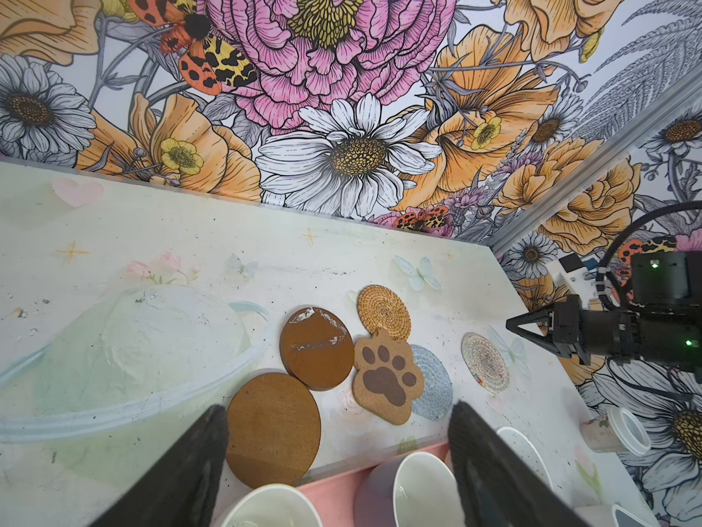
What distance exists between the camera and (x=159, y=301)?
0.354 metres

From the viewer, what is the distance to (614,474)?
580mm

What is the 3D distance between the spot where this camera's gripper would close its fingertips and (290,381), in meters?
0.293

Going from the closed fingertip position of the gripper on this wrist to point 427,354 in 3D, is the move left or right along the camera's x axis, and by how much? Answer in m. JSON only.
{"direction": "right", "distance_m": 0.132}

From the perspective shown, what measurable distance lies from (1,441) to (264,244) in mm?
329

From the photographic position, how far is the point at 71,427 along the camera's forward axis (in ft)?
0.850

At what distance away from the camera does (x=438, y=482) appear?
1.055ft

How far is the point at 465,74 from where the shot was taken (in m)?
0.463

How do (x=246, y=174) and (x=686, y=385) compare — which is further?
(x=686, y=385)

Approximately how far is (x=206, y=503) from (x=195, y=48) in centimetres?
42.7

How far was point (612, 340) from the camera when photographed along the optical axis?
0.400 m

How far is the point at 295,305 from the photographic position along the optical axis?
446 millimetres

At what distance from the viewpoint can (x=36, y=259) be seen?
1.034ft

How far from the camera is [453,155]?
59.3 cm

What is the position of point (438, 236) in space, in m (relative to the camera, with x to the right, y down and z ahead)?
(0.238, -0.071, 0.822)

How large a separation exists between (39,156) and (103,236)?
15.6cm

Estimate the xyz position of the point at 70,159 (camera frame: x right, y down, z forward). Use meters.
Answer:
(-0.396, -0.138, 0.400)

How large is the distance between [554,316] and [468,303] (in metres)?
0.230

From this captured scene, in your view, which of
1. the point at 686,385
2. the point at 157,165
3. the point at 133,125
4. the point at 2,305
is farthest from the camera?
the point at 686,385

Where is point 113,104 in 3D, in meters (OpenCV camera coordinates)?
(-0.306, -0.191, 0.365)

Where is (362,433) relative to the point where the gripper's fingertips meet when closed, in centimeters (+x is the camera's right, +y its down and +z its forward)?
(1.7, 15.7, 29.1)

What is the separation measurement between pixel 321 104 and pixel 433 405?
0.460 meters

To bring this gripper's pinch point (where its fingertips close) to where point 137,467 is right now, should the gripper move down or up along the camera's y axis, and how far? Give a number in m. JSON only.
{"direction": "down", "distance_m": 0.125}

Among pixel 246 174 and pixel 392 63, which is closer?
pixel 392 63

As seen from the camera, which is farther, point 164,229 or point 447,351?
point 447,351

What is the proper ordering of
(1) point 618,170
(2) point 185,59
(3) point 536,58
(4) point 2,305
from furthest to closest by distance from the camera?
(1) point 618,170 > (3) point 536,58 > (2) point 185,59 > (4) point 2,305

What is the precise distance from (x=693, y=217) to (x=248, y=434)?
0.864m
